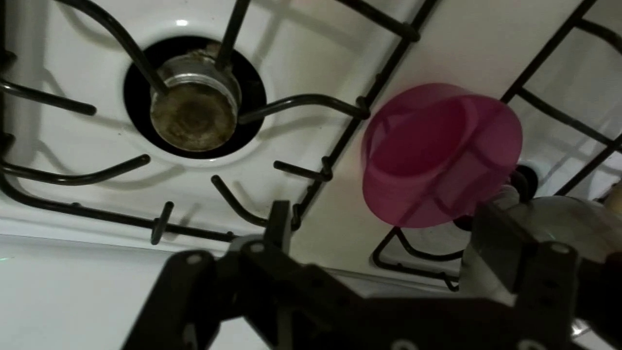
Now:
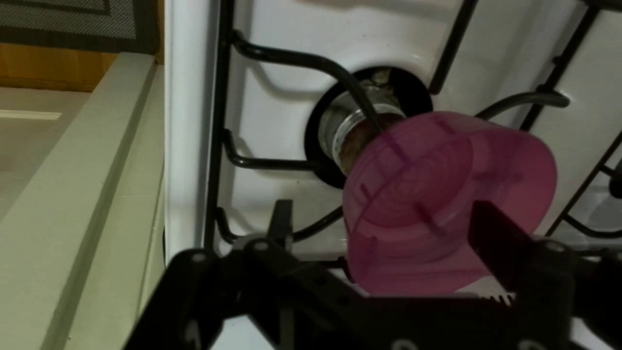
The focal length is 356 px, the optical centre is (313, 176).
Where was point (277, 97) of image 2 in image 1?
[88, 38]
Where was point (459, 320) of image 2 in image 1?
on the gripper
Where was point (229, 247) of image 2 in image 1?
[31, 180]
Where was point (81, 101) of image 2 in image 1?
hidden
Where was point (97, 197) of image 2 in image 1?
out of view
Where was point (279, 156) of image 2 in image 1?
[93, 101]
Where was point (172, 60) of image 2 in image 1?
out of view
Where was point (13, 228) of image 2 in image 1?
out of view
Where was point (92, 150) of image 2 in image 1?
out of view
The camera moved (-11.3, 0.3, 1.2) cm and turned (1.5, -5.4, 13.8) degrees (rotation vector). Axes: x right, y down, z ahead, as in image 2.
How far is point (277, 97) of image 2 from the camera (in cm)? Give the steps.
Same point in image 1: (88, 38)
Lens distortion: small
Corrected for the turn = (88, 38) rotated by (-1.5, 5.4, -13.8) degrees = (111, 106)
Shift in x = 111 - 277 = -166 px
Pixels from centre = 111 - 313 = -202 px
Depth = (focal length * move right - pixels from centre * move ahead) / shift = (356 * (-11.3) - (-202) * 1.2) / (-166) = (-4022.8 - (-242.4)) / (-166) = -3780.4 / (-166) = 22.8 cm
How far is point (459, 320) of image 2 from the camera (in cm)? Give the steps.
Same point in image 1: it moves with the camera, so can't triangulate
Depth ~ 8.8 cm
